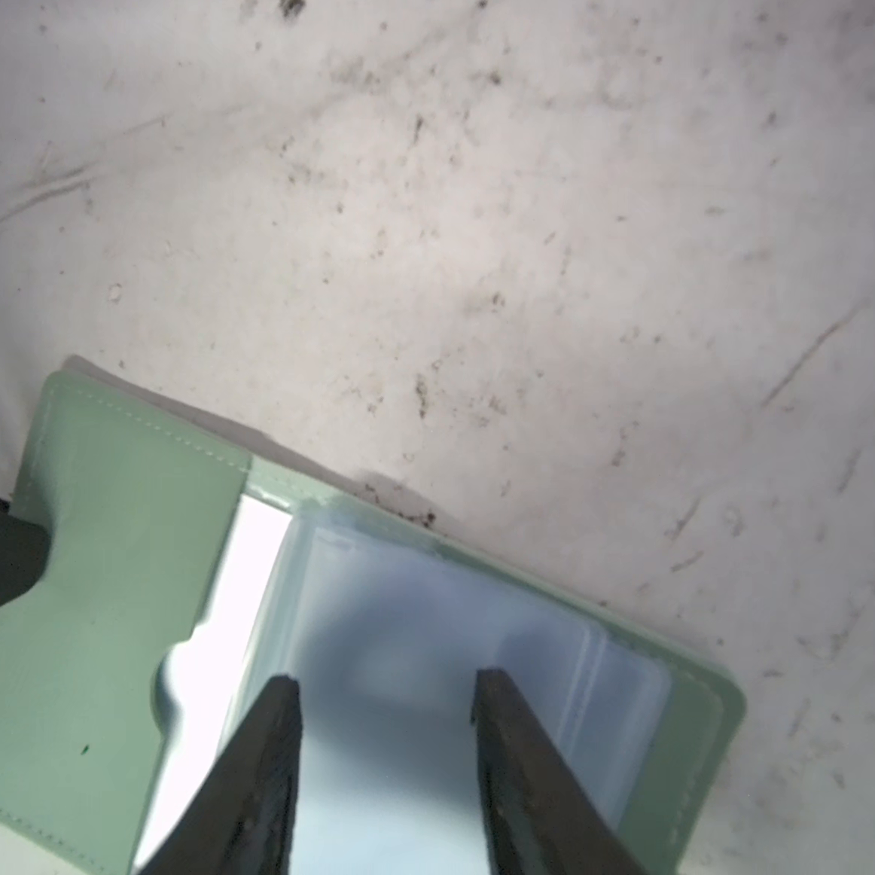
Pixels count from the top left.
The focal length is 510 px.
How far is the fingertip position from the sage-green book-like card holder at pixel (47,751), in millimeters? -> About 100 mm straight-line.
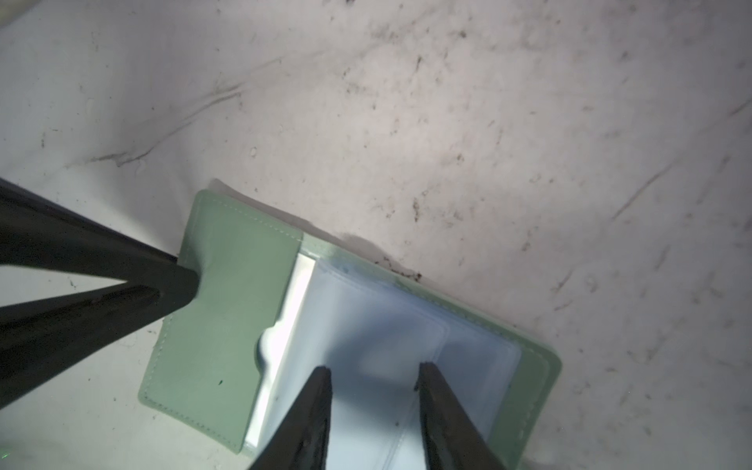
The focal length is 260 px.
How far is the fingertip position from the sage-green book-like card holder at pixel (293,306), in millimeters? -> About 45 mm straight-line.
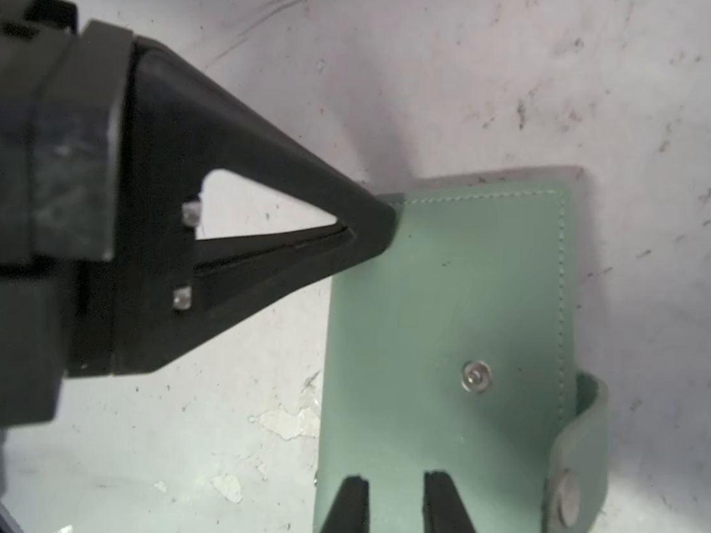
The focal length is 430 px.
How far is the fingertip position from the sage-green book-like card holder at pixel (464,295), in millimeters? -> About 55 mm straight-line.
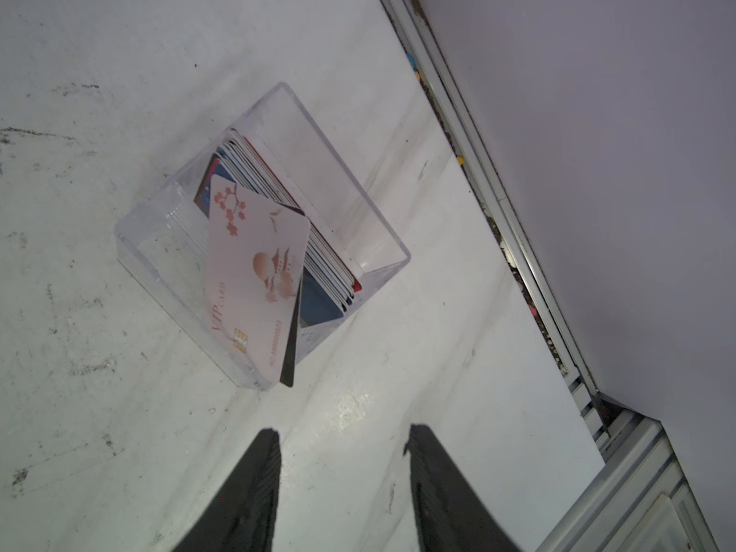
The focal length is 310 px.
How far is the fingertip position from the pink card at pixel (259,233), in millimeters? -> About 83 mm straight-line.
